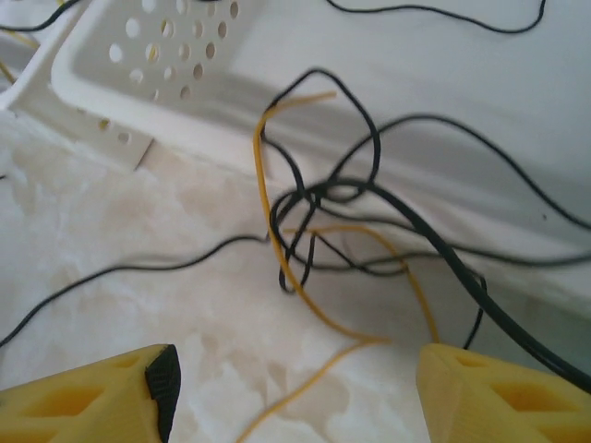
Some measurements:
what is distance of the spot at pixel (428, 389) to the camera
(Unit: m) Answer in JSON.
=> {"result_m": 0.088}
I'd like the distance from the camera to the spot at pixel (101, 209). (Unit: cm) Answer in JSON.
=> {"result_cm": 21.2}
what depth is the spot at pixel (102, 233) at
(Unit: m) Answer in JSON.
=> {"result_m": 0.207}
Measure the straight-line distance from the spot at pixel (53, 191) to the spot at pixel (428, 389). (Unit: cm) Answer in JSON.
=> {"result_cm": 23.4}
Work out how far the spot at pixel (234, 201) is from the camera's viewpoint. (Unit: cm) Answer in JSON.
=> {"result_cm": 19.7}
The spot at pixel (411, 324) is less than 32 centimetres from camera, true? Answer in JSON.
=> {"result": true}
